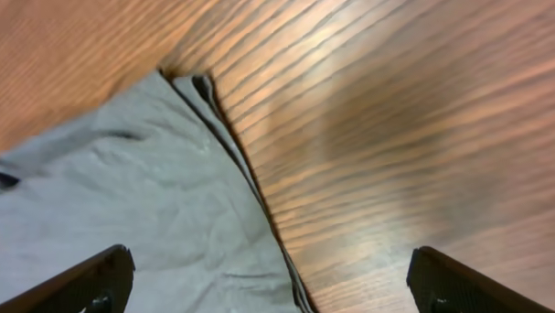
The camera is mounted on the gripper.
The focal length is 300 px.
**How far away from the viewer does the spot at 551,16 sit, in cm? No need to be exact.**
14 cm

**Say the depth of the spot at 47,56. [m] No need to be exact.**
0.23 m

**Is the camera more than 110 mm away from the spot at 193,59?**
Yes

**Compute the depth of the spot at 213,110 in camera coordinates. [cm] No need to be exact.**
20 cm

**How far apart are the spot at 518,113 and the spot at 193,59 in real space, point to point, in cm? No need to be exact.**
19 cm

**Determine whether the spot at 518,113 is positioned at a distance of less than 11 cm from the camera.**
No

